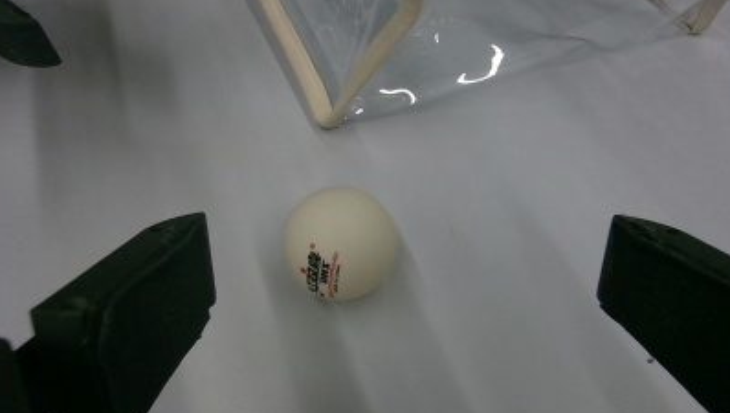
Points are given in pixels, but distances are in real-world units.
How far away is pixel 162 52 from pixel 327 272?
0.168m

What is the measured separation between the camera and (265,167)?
18.0cm

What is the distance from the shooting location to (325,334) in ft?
0.475

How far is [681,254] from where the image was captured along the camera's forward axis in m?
0.070

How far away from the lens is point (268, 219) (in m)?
0.167

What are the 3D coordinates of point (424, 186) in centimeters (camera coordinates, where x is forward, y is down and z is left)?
(17.7, -0.9, -2.7)

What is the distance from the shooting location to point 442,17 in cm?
23.6

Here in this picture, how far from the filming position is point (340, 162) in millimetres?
182

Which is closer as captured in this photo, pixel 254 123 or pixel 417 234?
pixel 417 234

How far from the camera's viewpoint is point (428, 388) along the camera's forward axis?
13.7 cm

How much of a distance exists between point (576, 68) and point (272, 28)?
173mm

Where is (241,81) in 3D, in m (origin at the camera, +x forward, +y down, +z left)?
(0.205, -0.064, 0.064)

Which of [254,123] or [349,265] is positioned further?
[254,123]

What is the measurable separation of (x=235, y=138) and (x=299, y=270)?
0.289 ft

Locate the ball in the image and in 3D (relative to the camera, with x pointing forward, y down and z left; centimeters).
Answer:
(342, 243), at (12.3, 1.1, 0.7)

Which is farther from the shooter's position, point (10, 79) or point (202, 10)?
point (202, 10)

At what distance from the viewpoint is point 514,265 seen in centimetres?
16.0
